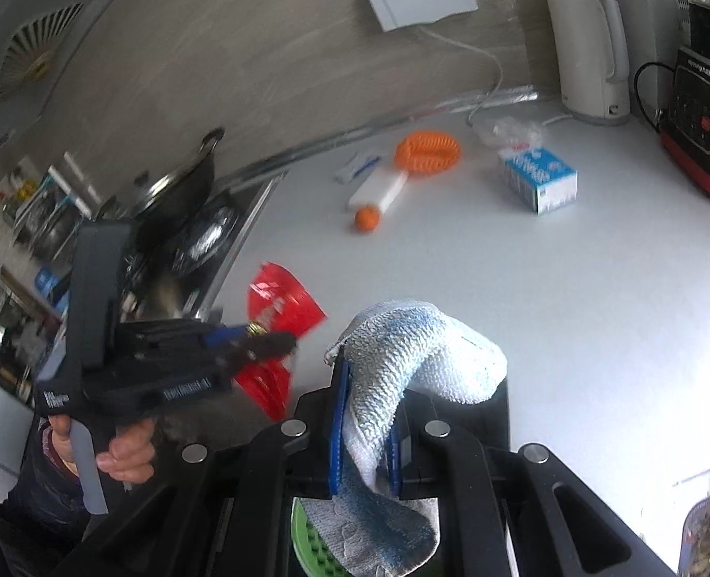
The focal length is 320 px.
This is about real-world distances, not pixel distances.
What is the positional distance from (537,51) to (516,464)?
72.5 centimetres

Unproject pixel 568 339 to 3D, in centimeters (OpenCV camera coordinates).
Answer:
(18.3, 4.4, 22.8)

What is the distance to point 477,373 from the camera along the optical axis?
0.13 metres

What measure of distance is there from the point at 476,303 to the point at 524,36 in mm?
577

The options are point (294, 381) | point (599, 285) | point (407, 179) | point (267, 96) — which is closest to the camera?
point (599, 285)

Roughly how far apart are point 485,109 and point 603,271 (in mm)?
476

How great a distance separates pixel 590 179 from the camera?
325mm

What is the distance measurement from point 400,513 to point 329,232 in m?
0.41

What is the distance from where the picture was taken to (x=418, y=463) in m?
0.07

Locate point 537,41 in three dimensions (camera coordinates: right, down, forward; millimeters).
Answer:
(365, -500, 419)

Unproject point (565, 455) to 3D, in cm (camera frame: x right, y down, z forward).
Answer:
(15.4, 12.4, 17.3)

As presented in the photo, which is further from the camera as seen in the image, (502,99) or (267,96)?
(267,96)

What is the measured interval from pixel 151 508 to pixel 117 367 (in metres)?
0.11

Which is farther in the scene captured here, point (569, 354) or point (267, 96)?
point (267, 96)

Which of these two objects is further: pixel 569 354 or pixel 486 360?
pixel 569 354

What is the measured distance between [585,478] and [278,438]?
225 millimetres

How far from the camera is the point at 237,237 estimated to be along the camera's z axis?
0.59 metres

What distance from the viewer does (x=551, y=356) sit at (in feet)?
0.75

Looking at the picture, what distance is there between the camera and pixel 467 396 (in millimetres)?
126

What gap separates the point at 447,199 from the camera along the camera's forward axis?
0.41 m

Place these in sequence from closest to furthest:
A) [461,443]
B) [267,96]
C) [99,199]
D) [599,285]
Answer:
[461,443] < [599,285] < [267,96] < [99,199]

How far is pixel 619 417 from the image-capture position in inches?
6.59

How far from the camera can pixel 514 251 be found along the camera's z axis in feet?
1.02
